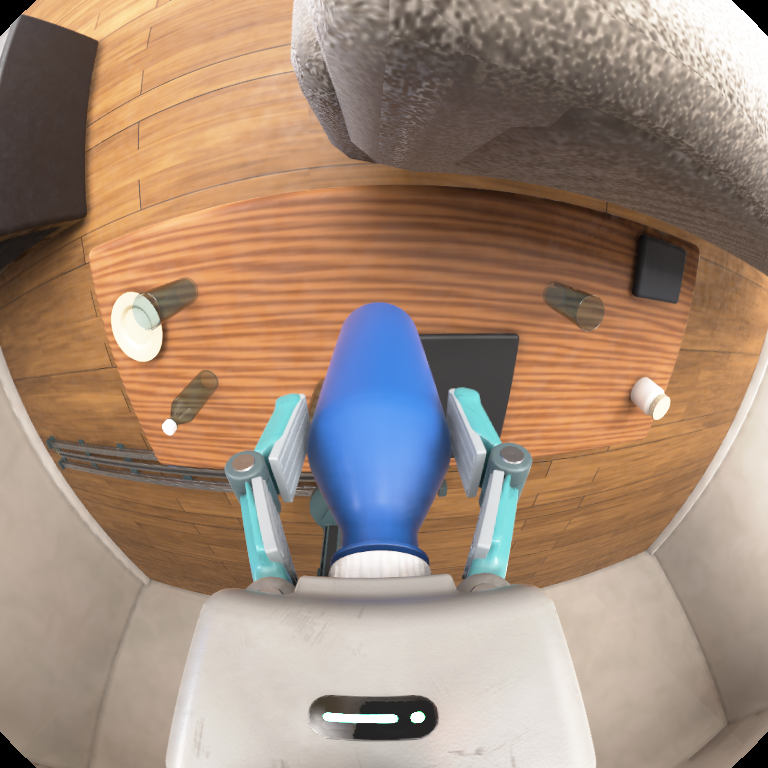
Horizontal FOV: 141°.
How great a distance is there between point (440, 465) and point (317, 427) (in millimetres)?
51

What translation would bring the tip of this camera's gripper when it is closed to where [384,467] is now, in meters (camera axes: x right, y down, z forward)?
(0.003, 0.010, -0.032)

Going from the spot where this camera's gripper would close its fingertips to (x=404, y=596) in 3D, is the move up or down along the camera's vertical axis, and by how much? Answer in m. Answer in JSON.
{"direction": "down", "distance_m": 0.022}

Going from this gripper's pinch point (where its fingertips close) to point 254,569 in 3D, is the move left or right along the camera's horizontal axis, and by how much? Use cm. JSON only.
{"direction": "left", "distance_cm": 3.2}

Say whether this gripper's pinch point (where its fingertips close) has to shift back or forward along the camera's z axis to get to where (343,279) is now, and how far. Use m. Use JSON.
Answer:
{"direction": "forward", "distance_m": 0.441}

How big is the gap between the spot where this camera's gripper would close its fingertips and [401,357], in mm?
39

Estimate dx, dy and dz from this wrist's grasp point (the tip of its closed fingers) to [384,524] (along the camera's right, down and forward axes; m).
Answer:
(0.003, 0.025, -0.045)

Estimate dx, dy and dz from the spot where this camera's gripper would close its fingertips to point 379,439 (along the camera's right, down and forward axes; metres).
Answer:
(0.001, 0.001, -0.026)

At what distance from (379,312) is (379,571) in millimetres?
177

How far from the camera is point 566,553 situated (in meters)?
2.057

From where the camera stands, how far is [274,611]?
4.3cm

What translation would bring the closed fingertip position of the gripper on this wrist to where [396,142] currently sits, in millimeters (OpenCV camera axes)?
(15, -262, 114)

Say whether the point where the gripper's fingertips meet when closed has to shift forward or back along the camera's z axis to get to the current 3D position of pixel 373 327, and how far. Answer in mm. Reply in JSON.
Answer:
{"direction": "forward", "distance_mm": 54}

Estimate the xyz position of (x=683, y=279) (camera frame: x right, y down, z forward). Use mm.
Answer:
(848, -296, 556)

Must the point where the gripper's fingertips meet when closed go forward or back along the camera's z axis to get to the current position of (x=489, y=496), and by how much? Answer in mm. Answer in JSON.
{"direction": "back", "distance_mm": 52}

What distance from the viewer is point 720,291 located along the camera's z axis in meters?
0.978

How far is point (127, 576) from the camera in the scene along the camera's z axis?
2077 millimetres

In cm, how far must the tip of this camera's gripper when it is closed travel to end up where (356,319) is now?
10.5

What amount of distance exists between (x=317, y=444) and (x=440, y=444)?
4.9 cm

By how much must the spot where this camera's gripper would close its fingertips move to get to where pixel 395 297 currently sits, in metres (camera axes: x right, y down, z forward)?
(0.025, -0.189, 0.462)
